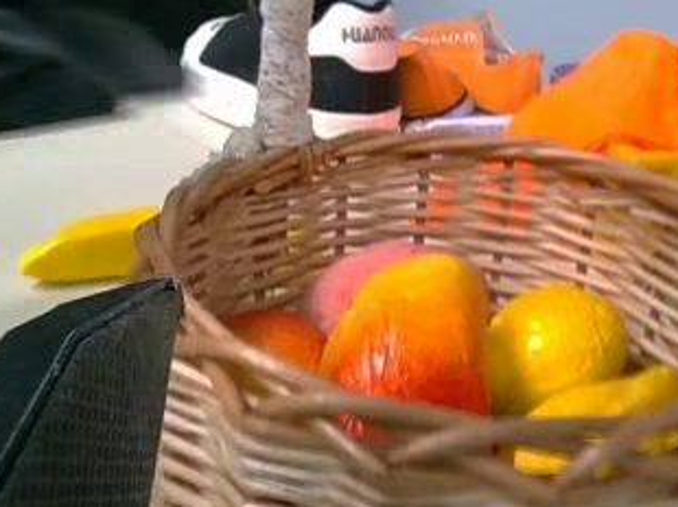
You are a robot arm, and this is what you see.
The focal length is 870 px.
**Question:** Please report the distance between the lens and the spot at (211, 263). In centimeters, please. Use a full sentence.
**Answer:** The spot at (211, 263) sits 28.7 cm from the camera.

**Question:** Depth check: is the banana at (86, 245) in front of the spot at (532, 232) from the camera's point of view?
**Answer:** No.

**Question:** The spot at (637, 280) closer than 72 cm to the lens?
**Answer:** Yes.

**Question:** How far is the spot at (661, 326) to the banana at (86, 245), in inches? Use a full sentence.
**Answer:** The actual distance between the spot at (661, 326) and the banana at (86, 245) is close to 10.5 in.

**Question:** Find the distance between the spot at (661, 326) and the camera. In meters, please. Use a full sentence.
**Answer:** The spot at (661, 326) appears at a camera distance of 0.297 m.

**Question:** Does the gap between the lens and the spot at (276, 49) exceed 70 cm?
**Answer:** No.

